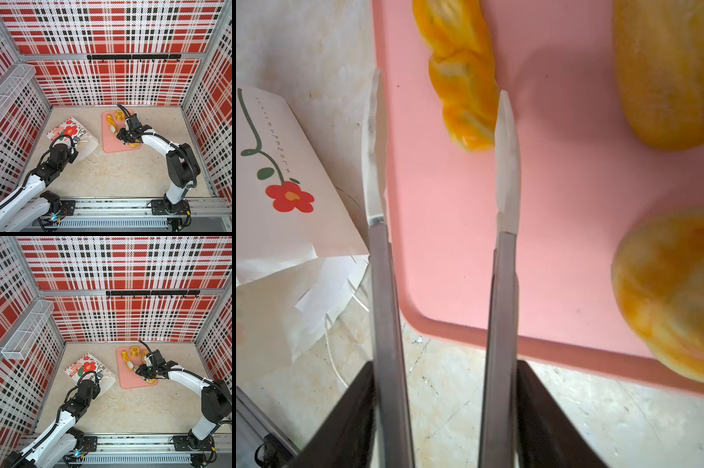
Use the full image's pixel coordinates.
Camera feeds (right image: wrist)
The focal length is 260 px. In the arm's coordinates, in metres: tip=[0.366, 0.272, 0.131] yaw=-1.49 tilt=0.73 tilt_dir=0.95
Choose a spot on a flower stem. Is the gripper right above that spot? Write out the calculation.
Flower stem: at (251, 125)
Going straight down, the gripper lands at: (438, 379)
Offset right in the image: about -0.258 m
Offset up in the image: about 0.147 m
Image right, in the arm's axes = (cos(yaw), sin(yaw)) = (cos(-1.49), sin(-1.49)) = (0.081, -0.997)
Image up, in the arm's axes = (-sin(yaw), cos(yaw)) = (0.997, 0.081)
Move = offset right * image right + offset up * image up = -0.258 * (0.081, -0.997) + 0.147 * (0.997, 0.081) = (0.126, 0.269) m
New position = tip + move = (0.366, 0.272) + (0.126, 0.269) = (0.492, 0.541) m
Distance to move = sqrt(0.126^2 + 0.269^2) = 0.297 m
Lined up (within 0.02 m)? 0.297 >= 0.02, so no
